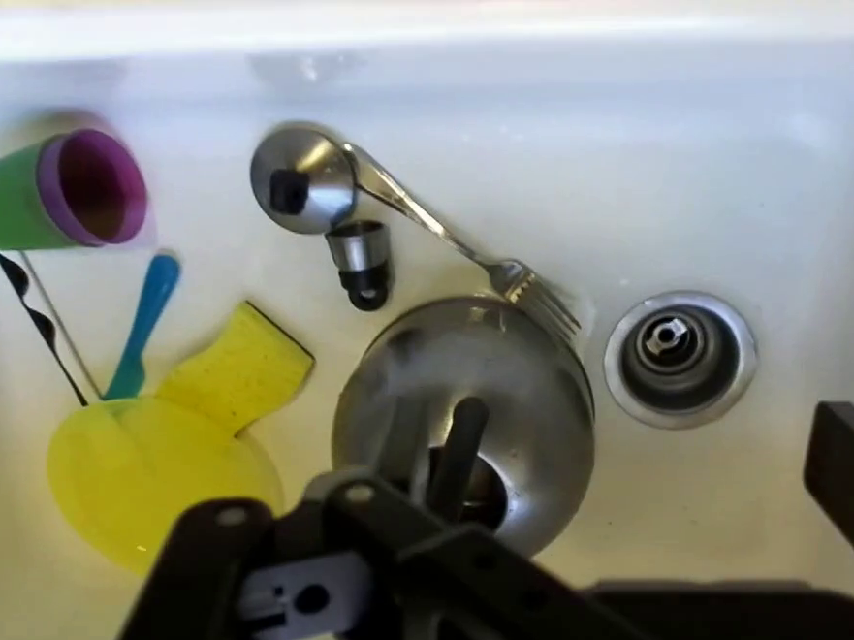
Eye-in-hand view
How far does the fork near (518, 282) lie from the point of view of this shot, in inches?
20.1 inches

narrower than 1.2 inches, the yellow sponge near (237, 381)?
no

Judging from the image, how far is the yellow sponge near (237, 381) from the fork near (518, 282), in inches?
9.0 inches

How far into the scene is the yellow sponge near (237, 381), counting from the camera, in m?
0.546 metres

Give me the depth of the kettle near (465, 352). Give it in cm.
45.2 centimetres

